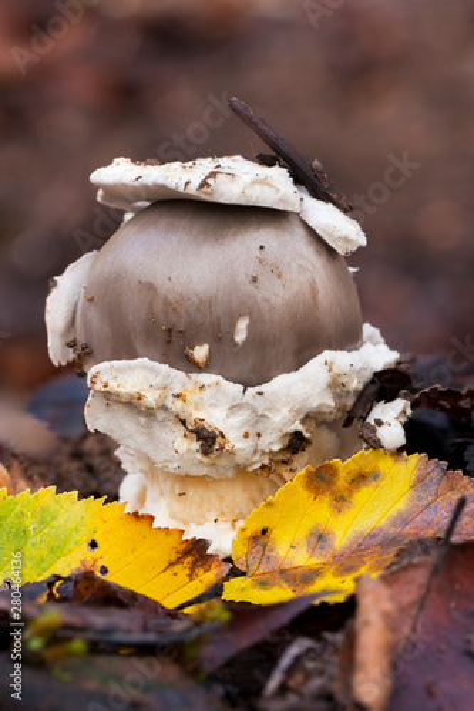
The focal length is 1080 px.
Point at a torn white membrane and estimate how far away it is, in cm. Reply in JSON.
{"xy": [225, 432], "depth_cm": 18.6}
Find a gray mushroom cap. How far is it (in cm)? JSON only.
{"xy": [218, 292], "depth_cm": 18.4}
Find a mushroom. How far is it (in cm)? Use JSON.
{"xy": [217, 336], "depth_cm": 18.5}
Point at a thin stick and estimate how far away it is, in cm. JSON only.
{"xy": [292, 158], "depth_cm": 20.1}
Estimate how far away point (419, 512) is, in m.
0.176
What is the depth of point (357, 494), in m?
0.179
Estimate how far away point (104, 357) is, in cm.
19.4
